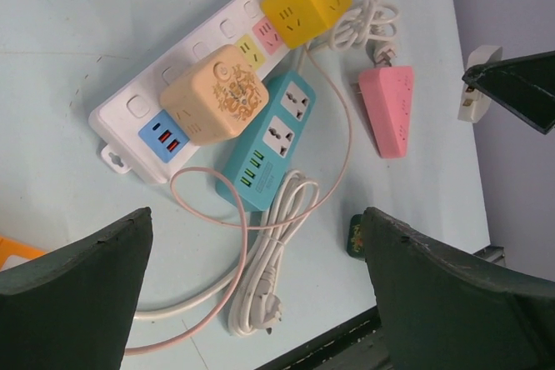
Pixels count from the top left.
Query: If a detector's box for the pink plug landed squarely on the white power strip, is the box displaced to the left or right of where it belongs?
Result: left
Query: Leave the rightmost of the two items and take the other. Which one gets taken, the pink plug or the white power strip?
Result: the white power strip
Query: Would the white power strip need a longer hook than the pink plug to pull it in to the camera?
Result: no
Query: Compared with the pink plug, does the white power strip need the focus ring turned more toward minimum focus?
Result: yes
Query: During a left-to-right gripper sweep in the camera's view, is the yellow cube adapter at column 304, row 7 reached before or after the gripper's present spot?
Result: after
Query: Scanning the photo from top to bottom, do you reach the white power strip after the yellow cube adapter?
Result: yes
